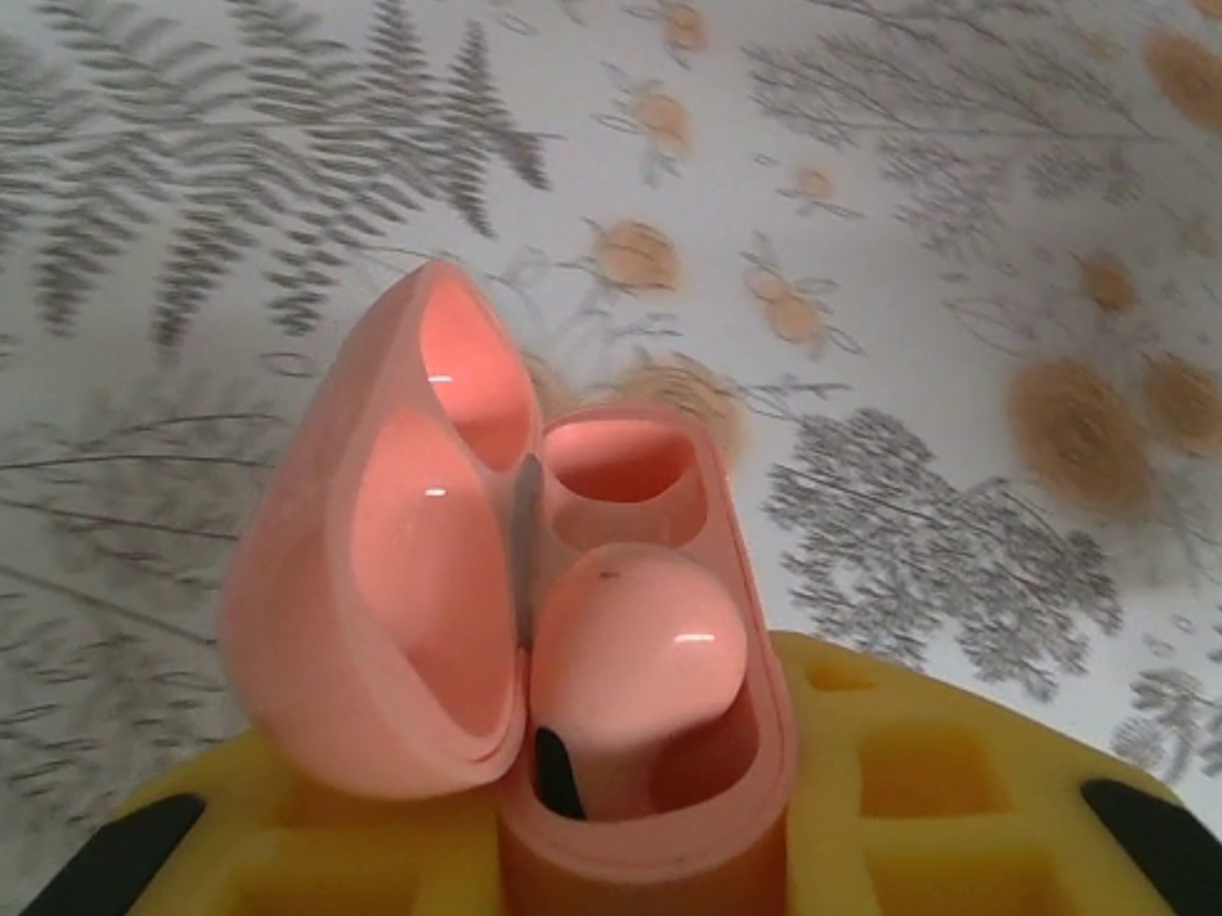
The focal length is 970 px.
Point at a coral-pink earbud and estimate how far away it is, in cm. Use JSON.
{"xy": [640, 653], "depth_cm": 6.2}
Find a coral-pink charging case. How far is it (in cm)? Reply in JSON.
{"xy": [374, 653], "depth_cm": 5.3}
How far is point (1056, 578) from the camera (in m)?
0.212
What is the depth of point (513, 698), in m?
0.065
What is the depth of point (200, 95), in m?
0.199
